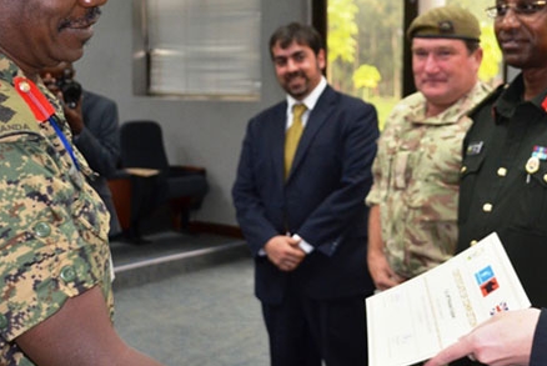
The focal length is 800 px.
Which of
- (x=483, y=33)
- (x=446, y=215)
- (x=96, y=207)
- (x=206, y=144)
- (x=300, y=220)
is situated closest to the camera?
(x=96, y=207)

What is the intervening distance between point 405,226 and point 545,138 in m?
0.78

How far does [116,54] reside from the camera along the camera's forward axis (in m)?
7.83

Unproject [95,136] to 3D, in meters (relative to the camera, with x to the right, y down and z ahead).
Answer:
(-0.98, -0.26, 4.57)

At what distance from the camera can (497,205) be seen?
1.96m

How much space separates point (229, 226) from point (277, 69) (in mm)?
3998

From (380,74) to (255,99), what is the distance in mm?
1254

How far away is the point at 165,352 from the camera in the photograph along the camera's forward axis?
4411 mm

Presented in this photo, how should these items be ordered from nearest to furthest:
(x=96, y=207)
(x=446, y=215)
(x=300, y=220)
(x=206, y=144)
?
(x=96, y=207) < (x=446, y=215) < (x=300, y=220) < (x=206, y=144)

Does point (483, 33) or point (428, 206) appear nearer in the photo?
point (428, 206)

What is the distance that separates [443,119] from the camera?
2.64 meters

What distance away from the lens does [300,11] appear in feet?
21.4

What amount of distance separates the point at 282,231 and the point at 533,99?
1.39m

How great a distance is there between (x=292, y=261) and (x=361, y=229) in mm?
325

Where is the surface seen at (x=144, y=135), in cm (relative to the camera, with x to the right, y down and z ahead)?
(-110, -41, 699)

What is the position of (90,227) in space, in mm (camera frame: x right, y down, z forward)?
(-242, 60, 1098)

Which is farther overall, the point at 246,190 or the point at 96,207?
the point at 246,190

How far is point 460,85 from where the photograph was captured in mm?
2674

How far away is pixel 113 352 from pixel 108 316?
1.9 inches

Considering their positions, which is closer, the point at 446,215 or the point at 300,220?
the point at 446,215

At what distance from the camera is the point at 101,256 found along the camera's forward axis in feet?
3.76

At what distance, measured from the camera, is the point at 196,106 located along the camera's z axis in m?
7.32

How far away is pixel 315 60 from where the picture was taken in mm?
3169
